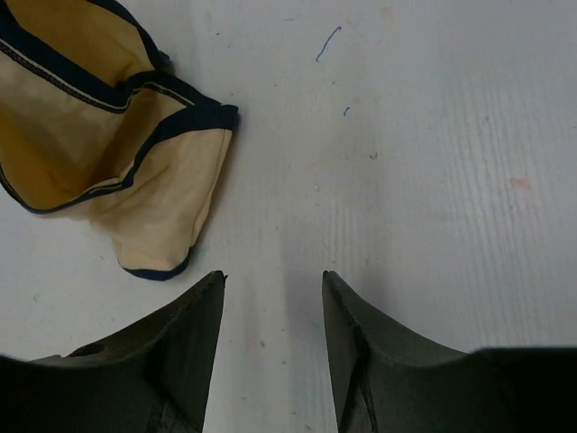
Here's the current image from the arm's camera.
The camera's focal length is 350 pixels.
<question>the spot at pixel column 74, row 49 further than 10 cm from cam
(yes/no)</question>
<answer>yes</answer>
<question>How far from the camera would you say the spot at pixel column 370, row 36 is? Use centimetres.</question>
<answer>approx. 19.8 cm</answer>
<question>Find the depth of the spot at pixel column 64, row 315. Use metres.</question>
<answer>approx. 0.251 m</answer>
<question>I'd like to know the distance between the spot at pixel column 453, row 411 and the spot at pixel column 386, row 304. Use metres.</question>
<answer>approx. 0.144 m</answer>
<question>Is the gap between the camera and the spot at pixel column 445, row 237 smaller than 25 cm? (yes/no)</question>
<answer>yes</answer>
